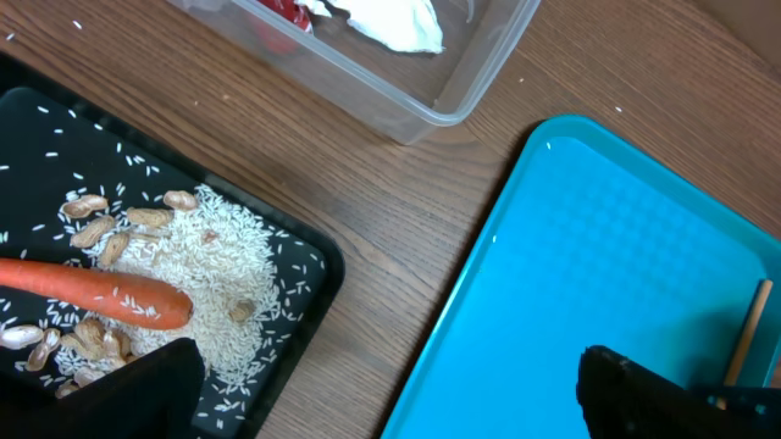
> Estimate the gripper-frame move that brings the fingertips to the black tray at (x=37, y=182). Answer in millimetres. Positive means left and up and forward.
+240, -21, +179
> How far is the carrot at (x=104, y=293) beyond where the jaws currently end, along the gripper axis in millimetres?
134
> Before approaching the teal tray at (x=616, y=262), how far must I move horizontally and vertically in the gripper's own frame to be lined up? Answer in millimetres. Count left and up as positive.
-200, -116
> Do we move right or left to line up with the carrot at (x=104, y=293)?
left
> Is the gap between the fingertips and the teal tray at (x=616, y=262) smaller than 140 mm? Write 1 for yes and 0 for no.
0
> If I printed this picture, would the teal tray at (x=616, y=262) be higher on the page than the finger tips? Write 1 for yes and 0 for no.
1
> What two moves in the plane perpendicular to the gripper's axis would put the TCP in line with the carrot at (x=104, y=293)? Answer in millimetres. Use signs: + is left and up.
+184, -80
